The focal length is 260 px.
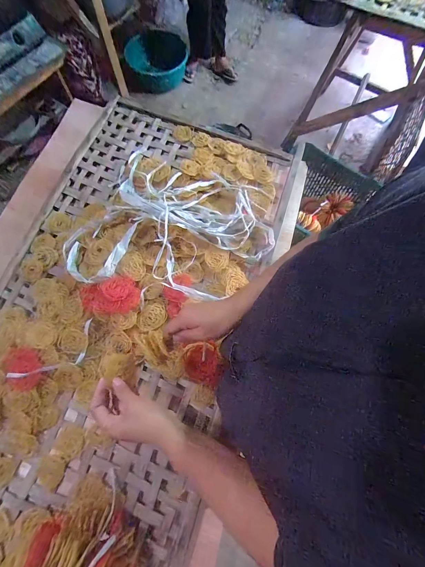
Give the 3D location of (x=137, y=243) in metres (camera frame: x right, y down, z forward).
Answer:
(-0.181, -0.096, 0.626)

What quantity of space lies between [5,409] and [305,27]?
2.413 metres

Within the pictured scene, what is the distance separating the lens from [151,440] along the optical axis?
35.6 centimetres

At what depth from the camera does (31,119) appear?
4.426ft

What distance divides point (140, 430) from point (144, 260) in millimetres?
372

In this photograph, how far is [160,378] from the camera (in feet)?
1.871

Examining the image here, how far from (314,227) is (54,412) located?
1.177 m

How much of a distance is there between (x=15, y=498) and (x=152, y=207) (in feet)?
2.151

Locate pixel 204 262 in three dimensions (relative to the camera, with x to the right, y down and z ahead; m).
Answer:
(-0.020, -0.050, 0.624)

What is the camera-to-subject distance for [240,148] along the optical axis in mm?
750

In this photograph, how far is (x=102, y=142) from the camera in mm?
738

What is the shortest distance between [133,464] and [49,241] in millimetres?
545

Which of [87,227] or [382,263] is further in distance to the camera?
[87,227]

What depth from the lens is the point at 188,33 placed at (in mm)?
1487

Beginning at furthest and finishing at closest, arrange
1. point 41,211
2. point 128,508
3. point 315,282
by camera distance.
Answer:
point 41,211
point 128,508
point 315,282

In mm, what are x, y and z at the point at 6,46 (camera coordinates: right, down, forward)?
(-825, -948, 1033)

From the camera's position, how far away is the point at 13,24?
3.375ft

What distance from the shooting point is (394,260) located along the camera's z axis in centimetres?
28.9

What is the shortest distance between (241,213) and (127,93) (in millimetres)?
1389

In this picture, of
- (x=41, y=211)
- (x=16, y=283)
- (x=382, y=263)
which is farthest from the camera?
(x=41, y=211)

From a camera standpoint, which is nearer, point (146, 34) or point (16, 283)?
point (16, 283)

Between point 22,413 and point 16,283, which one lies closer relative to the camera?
point 22,413

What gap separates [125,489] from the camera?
51.0 cm
